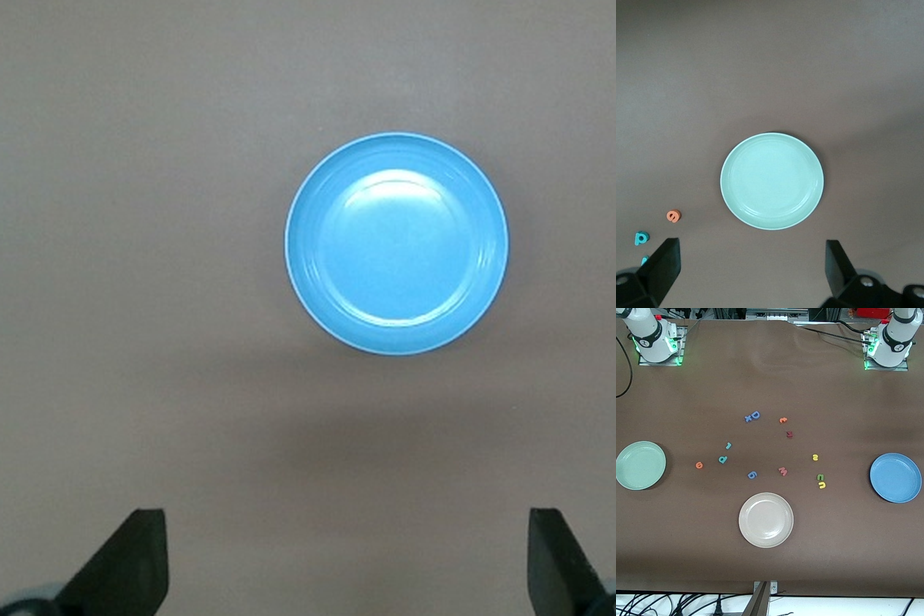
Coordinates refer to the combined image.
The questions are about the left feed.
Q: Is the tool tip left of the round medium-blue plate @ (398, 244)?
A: yes
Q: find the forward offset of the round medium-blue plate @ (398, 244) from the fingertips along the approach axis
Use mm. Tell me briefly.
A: Around 405 mm to go.
